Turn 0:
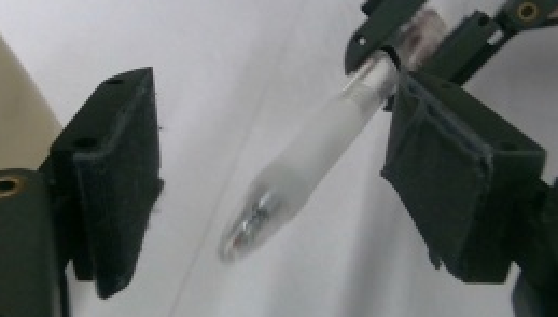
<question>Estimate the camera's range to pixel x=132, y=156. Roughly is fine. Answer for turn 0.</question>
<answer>91 mm</answer>
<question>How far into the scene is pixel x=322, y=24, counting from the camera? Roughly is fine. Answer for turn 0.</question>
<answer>275 mm</answer>
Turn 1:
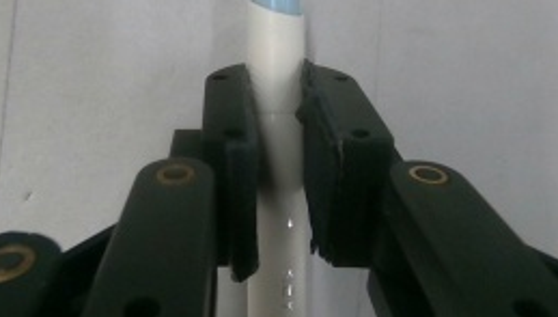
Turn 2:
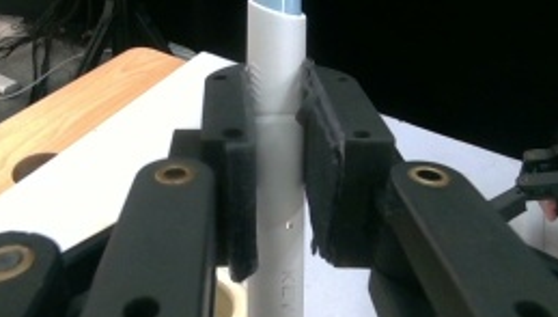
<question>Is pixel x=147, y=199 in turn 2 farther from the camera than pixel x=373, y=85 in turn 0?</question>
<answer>no</answer>
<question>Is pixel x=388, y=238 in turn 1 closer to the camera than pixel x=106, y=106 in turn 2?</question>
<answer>yes</answer>
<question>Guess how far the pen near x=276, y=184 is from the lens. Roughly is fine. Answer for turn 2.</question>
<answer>104 mm</answer>
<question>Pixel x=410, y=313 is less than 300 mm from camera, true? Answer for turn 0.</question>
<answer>yes</answer>
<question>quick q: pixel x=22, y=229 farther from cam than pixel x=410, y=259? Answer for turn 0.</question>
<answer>no</answer>
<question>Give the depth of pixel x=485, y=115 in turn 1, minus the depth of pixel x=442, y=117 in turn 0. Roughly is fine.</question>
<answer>24 mm</answer>
